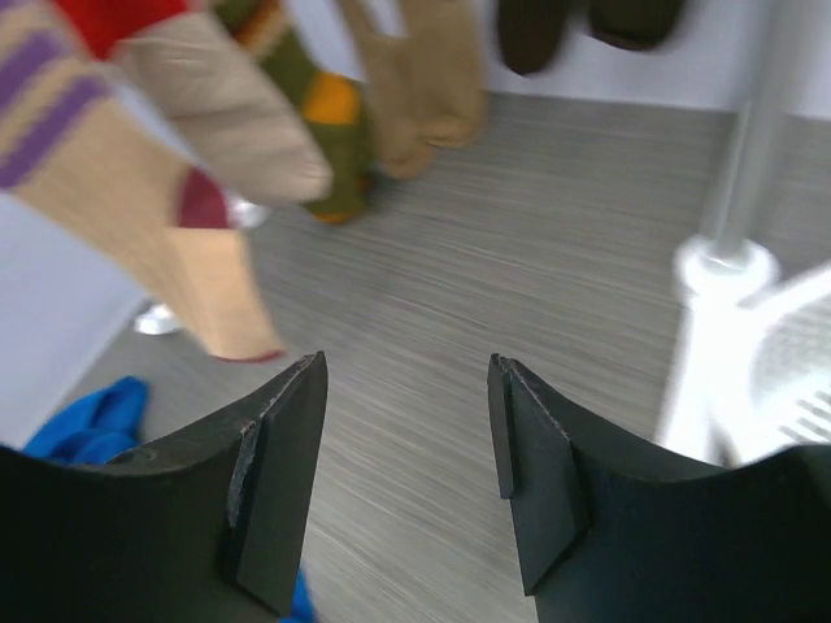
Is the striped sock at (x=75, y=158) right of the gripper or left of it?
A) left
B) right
A)

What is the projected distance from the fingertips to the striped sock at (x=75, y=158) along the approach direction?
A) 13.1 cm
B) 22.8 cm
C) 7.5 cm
A)

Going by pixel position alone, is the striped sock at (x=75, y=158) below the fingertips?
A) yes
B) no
B)

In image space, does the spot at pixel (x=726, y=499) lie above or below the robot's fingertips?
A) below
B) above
A)

